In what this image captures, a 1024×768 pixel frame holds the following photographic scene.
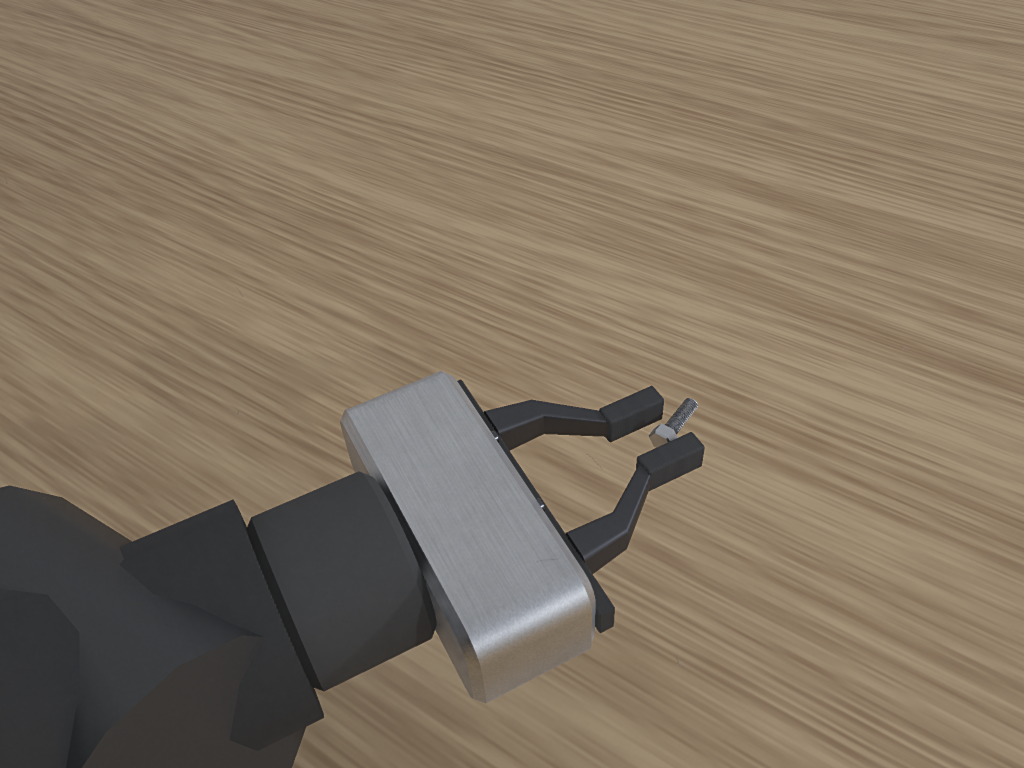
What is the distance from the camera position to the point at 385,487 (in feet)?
1.08

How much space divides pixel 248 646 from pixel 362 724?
0.12m

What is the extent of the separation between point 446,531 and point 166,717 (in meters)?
0.10

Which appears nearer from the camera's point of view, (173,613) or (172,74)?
(173,613)

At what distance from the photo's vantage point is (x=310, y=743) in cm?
37.0

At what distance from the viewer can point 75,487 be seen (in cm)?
48.1

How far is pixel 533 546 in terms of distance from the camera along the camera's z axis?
0.31m

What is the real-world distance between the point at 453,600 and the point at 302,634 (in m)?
0.05

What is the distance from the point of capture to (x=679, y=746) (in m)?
0.37

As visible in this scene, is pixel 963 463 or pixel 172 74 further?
pixel 172 74

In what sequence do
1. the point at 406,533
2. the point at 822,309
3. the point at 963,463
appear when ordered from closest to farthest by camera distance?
the point at 406,533
the point at 963,463
the point at 822,309

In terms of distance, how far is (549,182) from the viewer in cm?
74.0

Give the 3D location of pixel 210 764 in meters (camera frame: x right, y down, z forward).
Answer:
(-0.089, 0.112, 0.283)

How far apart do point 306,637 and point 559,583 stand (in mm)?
80

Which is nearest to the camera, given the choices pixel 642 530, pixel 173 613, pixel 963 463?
pixel 173 613

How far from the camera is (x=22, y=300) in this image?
0.62 m

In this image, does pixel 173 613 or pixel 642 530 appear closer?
pixel 173 613

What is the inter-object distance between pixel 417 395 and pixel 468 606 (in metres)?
0.09

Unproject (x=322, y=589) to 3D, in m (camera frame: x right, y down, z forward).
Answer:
(-0.058, 0.063, 0.297)

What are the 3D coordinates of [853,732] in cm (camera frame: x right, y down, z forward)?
(13.2, 13.5, 37.2)

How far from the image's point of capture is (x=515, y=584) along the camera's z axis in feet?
0.98

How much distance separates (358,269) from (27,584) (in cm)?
39.1

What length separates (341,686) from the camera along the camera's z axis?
0.39 m
